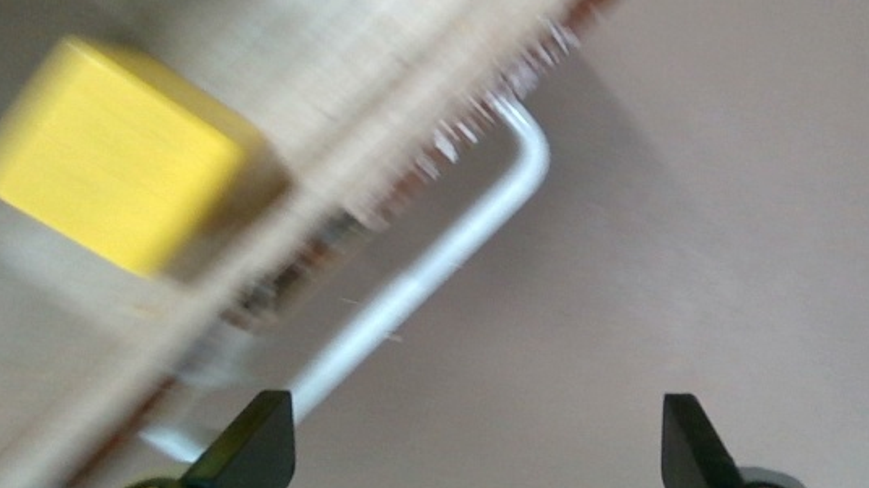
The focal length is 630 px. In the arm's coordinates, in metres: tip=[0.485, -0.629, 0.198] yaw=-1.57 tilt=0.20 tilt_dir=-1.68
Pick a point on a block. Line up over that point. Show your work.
Block: pixel (106, 158)
Spot straight below the gripper: (429, 258)
Error right in the picture ≈ -0.098 m
Error up in the picture ≈ 0.071 m
Picture right, in the arm's axes = (cos(yaw), sin(yaw)) = (cos(-1.57), sin(-1.57)) = (0.001, -1.000)
Picture up, in the arm's axes = (-sin(yaw), cos(yaw)) = (1.000, 0.001)
Move = error right × picture right + error up × picture up = -0.098 × (0.001, -1.000) + 0.071 × (1.000, 0.001) = (0.071, 0.098) m
Goal = tip + move = (0.485, -0.629) + (0.071, 0.098) = (0.556, -0.531) m
Distance to move = √(0.071² + 0.098²) = 0.121 m
Lined up before moving (within 0.02 m)? 0.121 ≥ 0.02, so no
